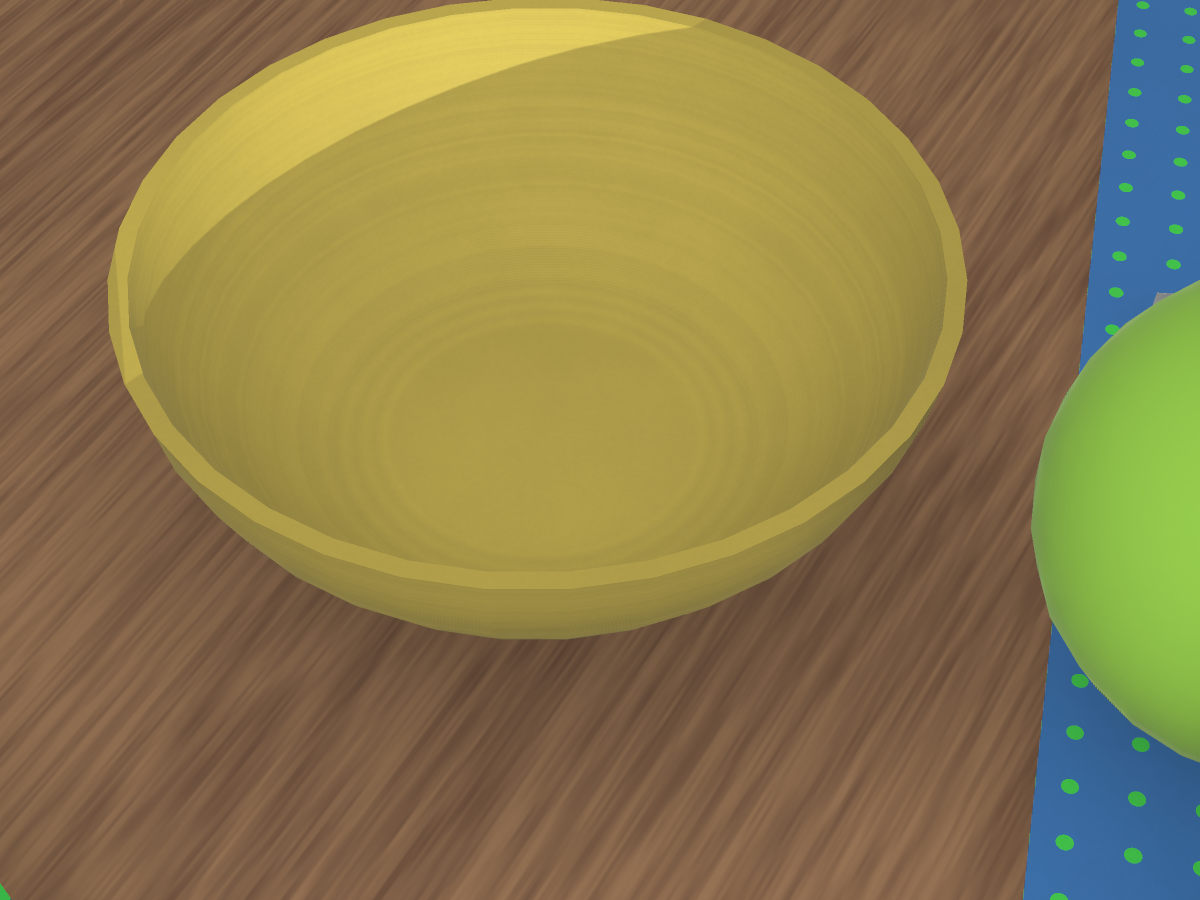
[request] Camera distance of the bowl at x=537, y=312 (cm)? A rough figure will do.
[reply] Around 37 centimeters.
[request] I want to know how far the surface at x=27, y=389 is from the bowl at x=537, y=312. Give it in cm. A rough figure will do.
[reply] approx 9 centimeters
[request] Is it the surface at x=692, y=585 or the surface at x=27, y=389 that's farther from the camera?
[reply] I think the surface at x=27, y=389.
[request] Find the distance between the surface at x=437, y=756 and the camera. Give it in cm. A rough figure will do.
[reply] About 32 centimeters.
